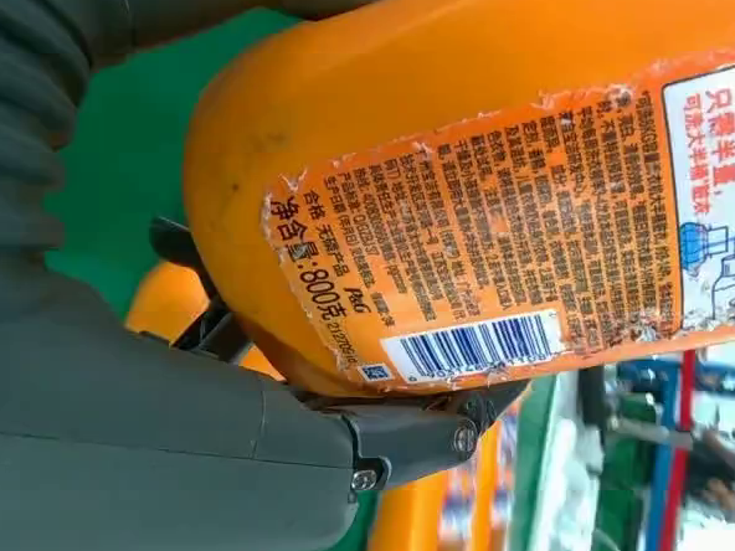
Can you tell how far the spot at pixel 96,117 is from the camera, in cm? 23.8
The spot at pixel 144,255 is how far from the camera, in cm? 25.6
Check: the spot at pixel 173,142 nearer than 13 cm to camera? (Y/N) N
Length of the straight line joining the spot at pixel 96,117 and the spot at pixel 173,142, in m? 0.037
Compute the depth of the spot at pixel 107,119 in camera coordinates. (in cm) 24.1
